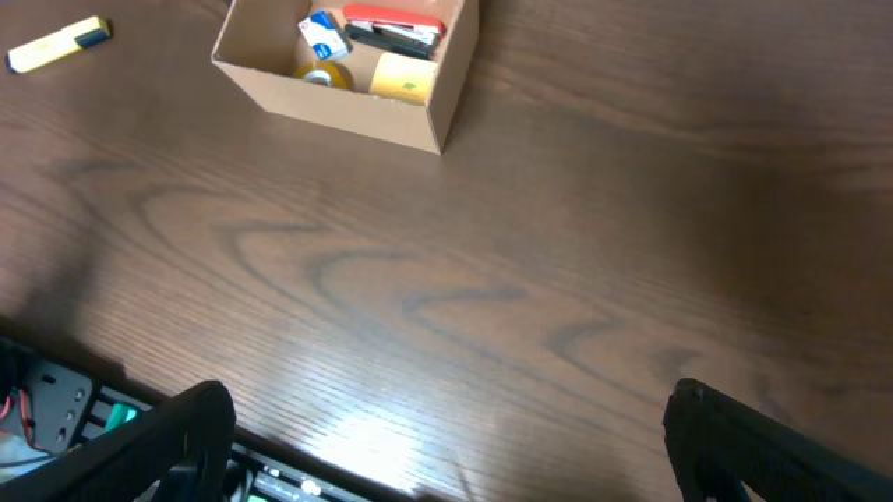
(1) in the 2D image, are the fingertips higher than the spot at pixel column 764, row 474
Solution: yes
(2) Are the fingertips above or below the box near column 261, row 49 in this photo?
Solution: below
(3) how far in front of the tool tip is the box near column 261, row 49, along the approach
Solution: 39.2 centimetres
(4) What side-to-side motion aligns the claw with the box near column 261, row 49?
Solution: 17.4 centimetres to the left
